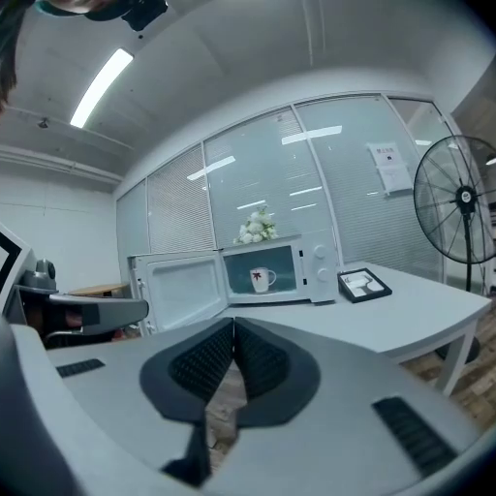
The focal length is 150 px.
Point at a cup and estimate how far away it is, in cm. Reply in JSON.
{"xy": [262, 280], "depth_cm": 56.7}
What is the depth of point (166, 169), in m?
1.789
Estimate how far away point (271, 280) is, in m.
0.573
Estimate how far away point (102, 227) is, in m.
2.195
